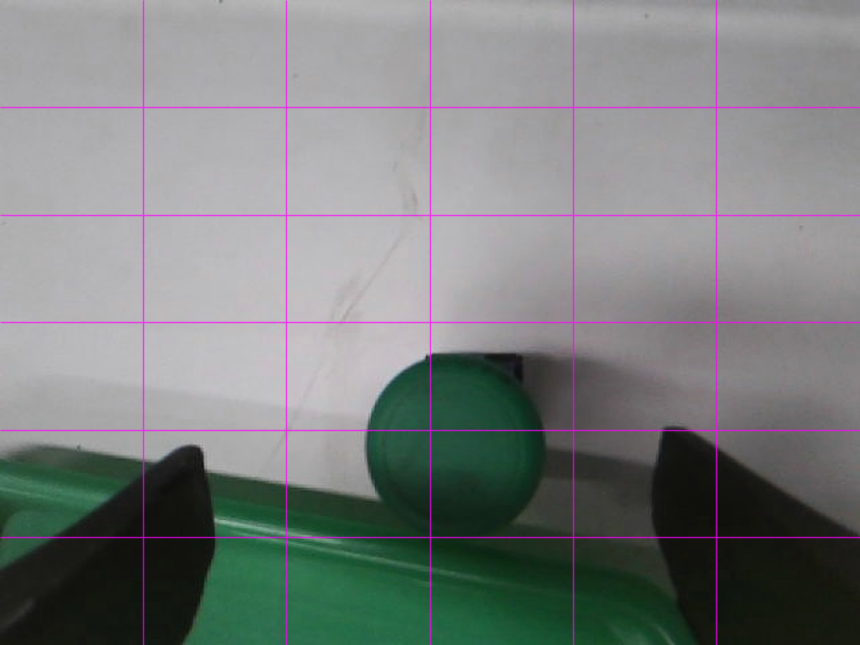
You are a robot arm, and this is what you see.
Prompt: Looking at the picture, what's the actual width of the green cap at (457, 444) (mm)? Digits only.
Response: 39

